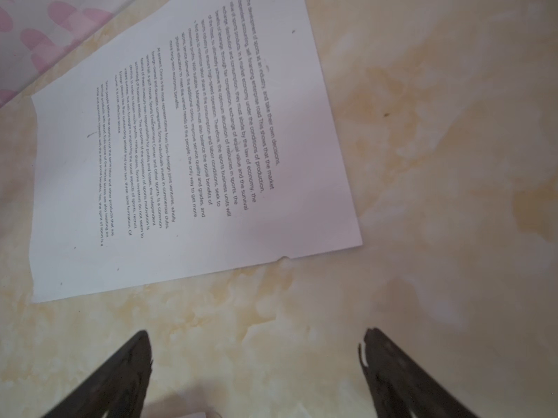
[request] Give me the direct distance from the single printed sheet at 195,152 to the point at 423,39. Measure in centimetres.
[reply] 14.3 centimeters
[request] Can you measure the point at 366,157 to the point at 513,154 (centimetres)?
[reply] 5.7 centimeters
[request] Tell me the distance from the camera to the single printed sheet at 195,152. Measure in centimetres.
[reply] 16.2 centimeters
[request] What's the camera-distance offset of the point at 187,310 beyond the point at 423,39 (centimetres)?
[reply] 2.3 centimeters
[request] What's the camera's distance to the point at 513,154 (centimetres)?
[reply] 11.1 centimeters
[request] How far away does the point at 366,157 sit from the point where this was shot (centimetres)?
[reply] 12.8 centimeters
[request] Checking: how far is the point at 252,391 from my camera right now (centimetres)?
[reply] 13.0 centimeters
